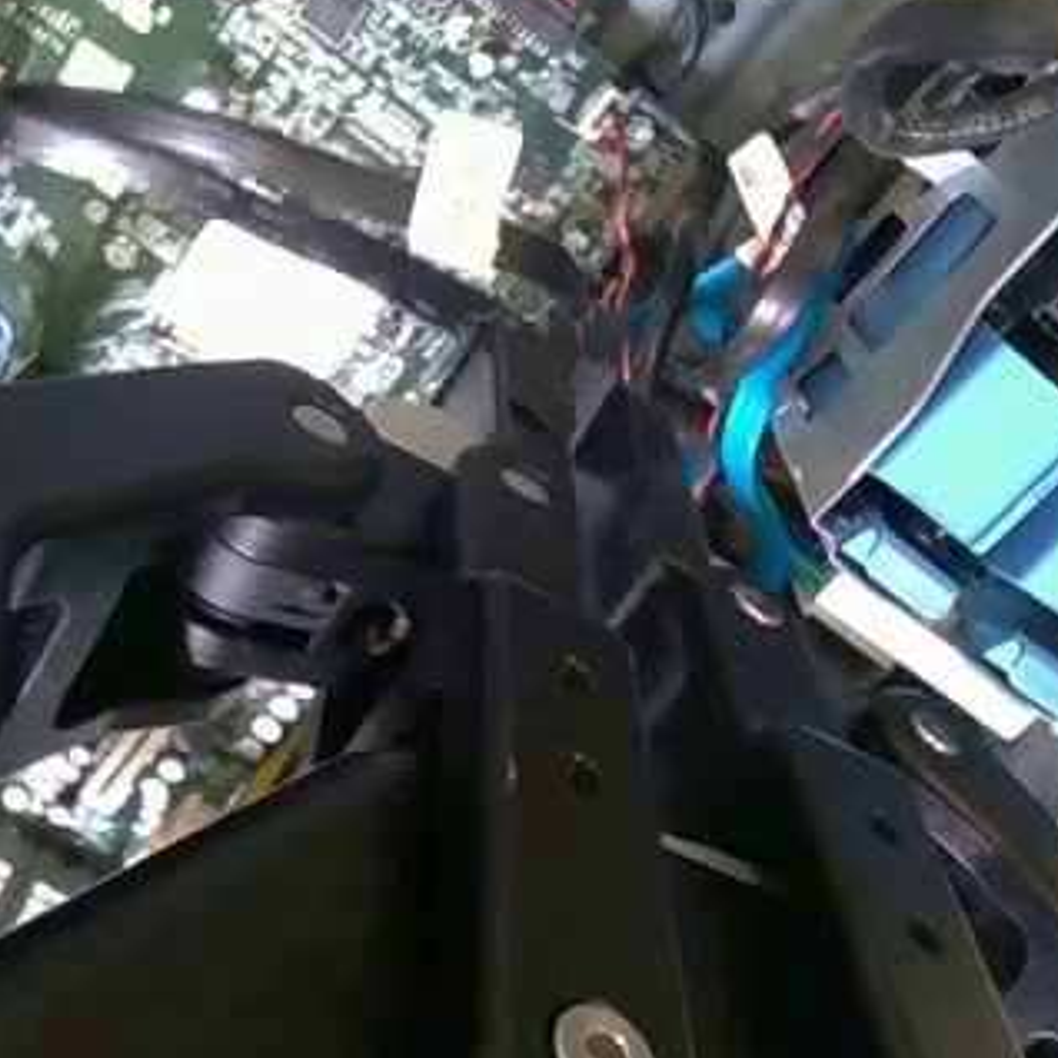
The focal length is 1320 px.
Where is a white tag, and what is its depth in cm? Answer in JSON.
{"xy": [457, 204], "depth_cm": 18.5}
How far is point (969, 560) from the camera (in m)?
0.211
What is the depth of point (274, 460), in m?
0.102
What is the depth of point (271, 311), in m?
0.320
